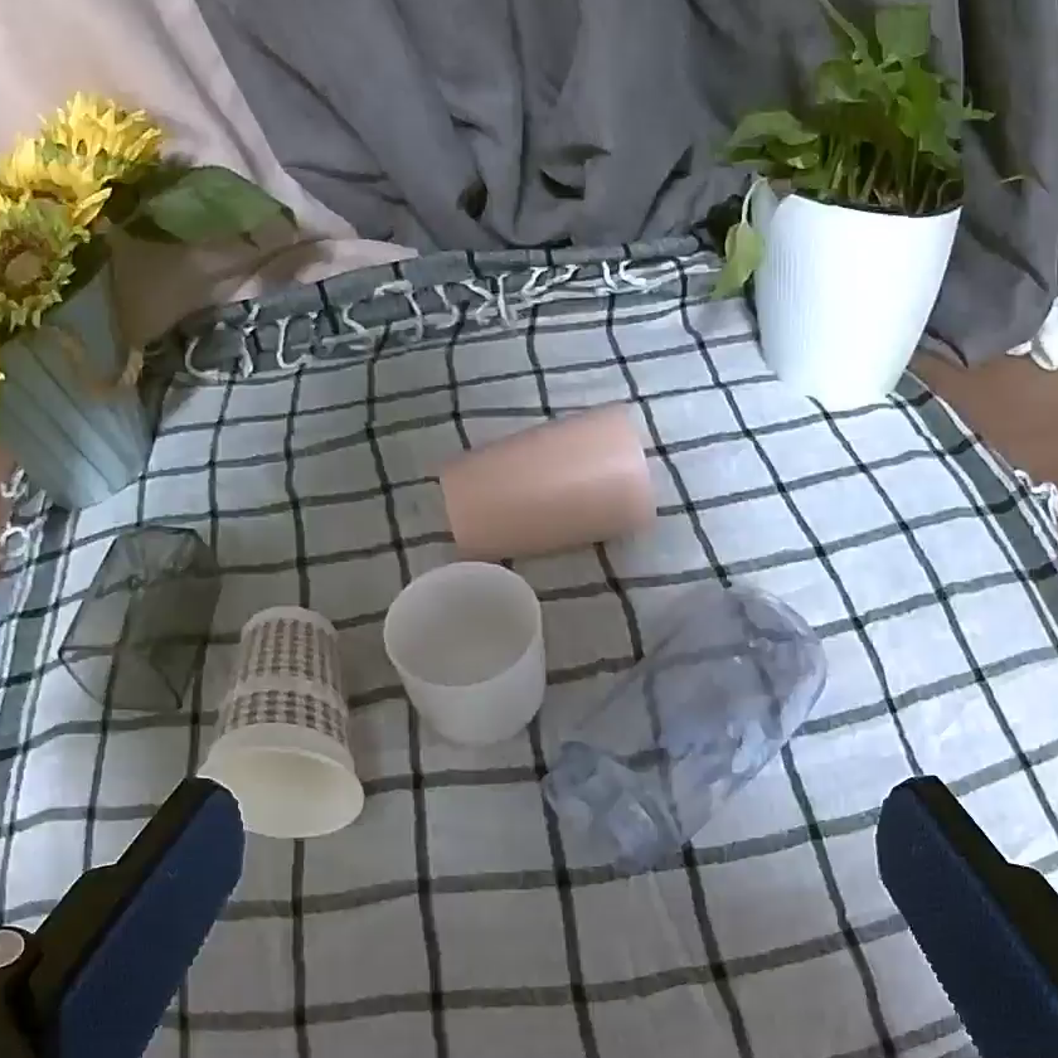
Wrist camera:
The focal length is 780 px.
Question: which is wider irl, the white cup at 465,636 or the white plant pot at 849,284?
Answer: The white plant pot.

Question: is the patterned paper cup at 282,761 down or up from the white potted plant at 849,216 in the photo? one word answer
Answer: Down.

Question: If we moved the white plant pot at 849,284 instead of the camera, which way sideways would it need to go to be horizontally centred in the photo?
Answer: Left.

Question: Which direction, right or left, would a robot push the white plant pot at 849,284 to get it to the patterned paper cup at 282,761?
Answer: Left.

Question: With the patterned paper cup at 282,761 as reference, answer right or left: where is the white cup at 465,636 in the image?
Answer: Right.

